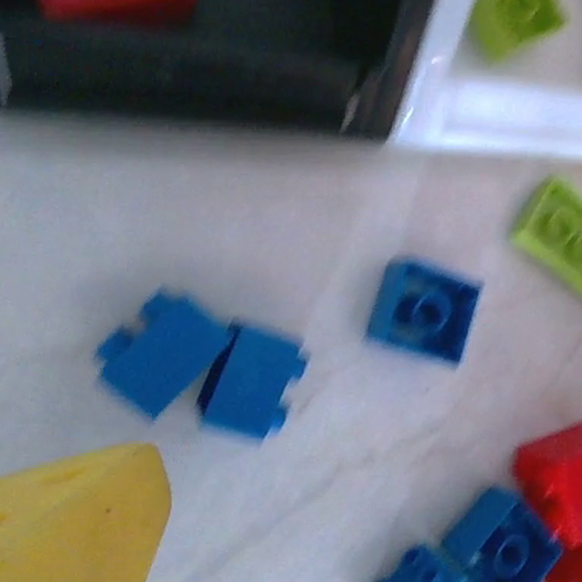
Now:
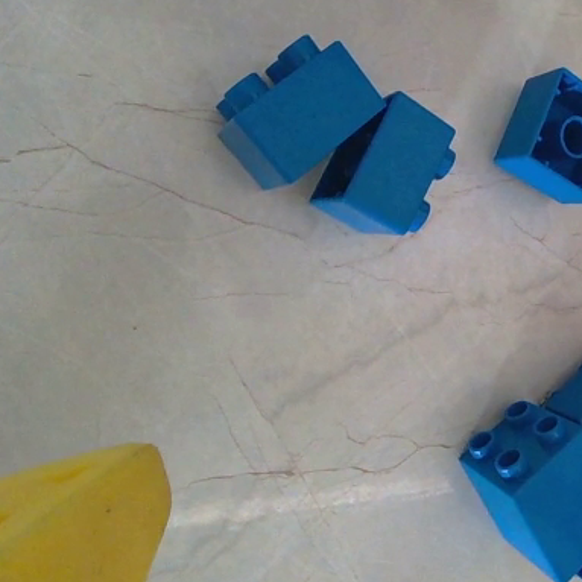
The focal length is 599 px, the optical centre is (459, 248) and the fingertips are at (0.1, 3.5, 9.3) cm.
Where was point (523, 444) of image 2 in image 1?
out of view
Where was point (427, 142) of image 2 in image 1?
[275, 359]
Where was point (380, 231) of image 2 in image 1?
[248, 434]
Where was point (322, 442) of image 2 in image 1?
out of view
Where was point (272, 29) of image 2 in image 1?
[148, 268]
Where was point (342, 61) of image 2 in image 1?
[188, 311]
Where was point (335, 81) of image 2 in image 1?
[184, 329]
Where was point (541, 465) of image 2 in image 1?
out of view
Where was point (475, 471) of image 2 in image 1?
out of view
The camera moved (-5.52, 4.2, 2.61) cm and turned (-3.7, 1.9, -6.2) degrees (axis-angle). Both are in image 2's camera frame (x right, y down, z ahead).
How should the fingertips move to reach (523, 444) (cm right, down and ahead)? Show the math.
Same point in image 1: out of view, so can't triangulate
Depth by eye ≈ 18.6 cm
Right of the camera = (x - centre x) · depth / focal length = (523 - 459) · 18.6 / 599 = 2.0 cm
Down from the camera = (y - centre y) · depth / focal length = (444 - 248) · 18.6 / 599 = 6.1 cm
Offset = (right, down, depth) - fingertips = (2.0, 6.1, 18.6) - (0.1, 3.5, 9.3) = (1.9, 2.6, 9.3) cm
Would the fingertips close on that exact spot? no
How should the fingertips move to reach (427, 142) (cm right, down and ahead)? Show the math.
Same point in image 1: (275, 359)
Lens distortion: small
Without the rotation = (275, 359) rotated by (3.7, -1.9, 6.2) degrees = (246, 299)
Disparity in x = 246 - 427 = -181 px
Pixels from centre = 246 - 459 = -213 px
Depth = (focal length · move right - pixels from centre · move ahead) / disparity = (599 · (-5.52) - (-213) · 2.61) / (-181) = (-3306.48 - (-555.93)) / (-181) = -2750.55 / (-181) = 15.2 cm
Right of the camera = (x - centre x) · depth / focal length = (427 - 459) · 15.2 / 599 = -0.8 cm
Down from the camera = (y - centre y) · depth / focal length = (142 - 248) · 15.2 / 599 = -2.7 cm
Offset = (right, down, depth) - fingertips = (-0.8, -2.7, 15.2) - (0.1, 3.5, 9.3) = (-0.9, -6.2, 5.9) cm
Would the fingertips close on that exact spot? no
